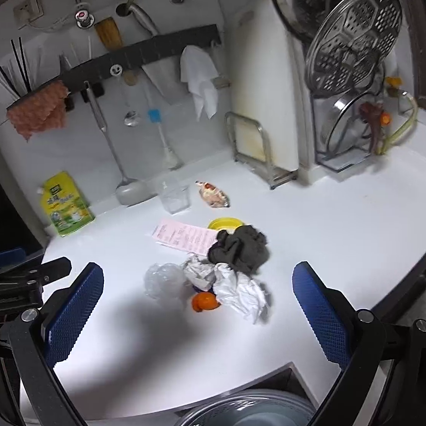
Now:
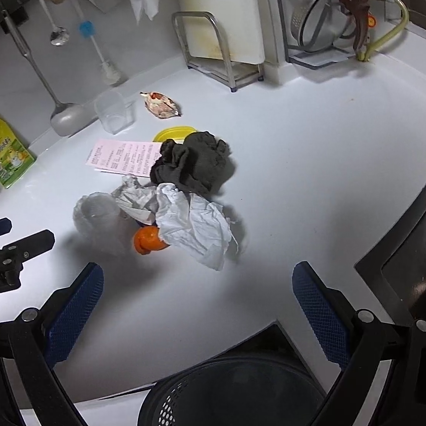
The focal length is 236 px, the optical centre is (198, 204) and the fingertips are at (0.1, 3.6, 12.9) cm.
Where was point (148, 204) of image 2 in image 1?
[207, 276]
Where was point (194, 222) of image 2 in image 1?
[240, 292]
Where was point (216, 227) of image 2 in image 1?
[255, 296]
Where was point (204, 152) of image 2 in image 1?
[249, 241]
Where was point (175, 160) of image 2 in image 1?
[227, 246]
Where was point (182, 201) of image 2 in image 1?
[232, 277]
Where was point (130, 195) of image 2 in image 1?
[195, 269]
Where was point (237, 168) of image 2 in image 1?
[271, 255]
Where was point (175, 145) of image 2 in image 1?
[228, 235]
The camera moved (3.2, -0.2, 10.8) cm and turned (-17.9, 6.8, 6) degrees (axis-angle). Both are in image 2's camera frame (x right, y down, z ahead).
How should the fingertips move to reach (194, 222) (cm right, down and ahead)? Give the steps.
Match in image 1: (240, 292)
Lens distortion: too large to triangulate
Depth: about 22.9 cm
Right of the camera = (x - centre x) * depth / focal length = (194 - 198) * 22.9 / 236 = -0.4 cm
Down from the camera = (y - centre y) * depth / focal length = (222 - 204) * 22.9 / 236 = 1.7 cm
From the fingertips = (right, down, depth) - fingertips = (-0.4, 1.7, 22.9) - (0.1, 3.6, 12.9) = (-0.5, -1.9, 10.0) cm
Would closing now pinch that exact spot? no
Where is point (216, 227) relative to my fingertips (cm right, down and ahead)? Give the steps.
Match in image 1: (255, 296)
Lens distortion: too large to triangulate
Depth: about 22.8 cm
Right of the camera = (x - centre x) * depth / focal length = (216 - 198) * 22.8 / 236 = 1.7 cm
Down from the camera = (y - centre y) * depth / focal length = (227 - 204) * 22.8 / 236 = 2.2 cm
From the fingertips = (right, down, depth) - fingertips = (1.7, 2.2, 22.8) - (0.1, 3.6, 12.9) = (1.6, -1.4, 9.9) cm
Would closing now pinch that exact spot? no
